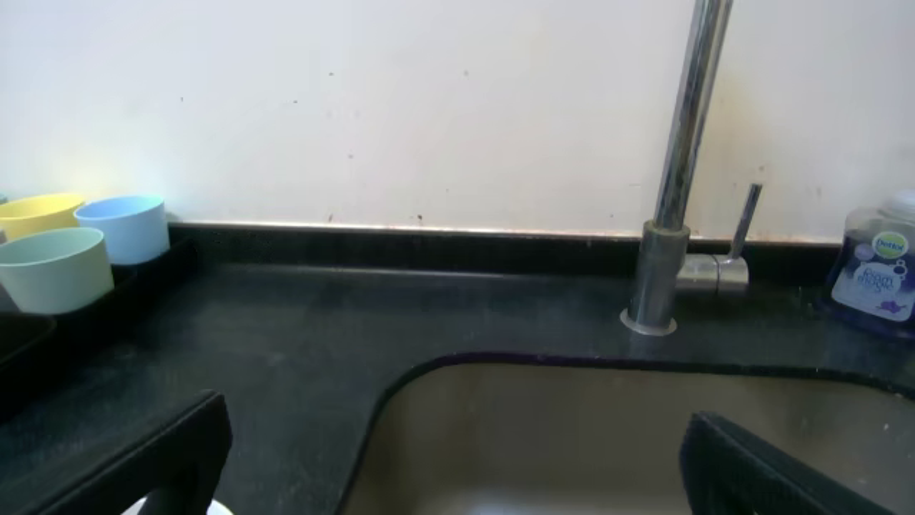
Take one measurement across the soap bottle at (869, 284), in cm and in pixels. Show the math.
True span ≈ 11.2 cm
Edge pixels: (869, 206), (869, 328)
Span in pixels = 328 − 206 = 122 px
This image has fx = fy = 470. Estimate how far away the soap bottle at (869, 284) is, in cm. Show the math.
Depth = focal length × true span ÷ span in pixels = 470 × 11.2 ÷ 122 = 43.1 cm
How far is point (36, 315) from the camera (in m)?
0.364
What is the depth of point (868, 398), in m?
0.355
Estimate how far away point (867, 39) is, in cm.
41.0
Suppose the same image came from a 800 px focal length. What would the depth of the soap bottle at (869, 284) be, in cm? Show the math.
Depth = focal length × true span ÷ span in pixels = 800 × 11.2 ÷ 122 = 73.4 cm
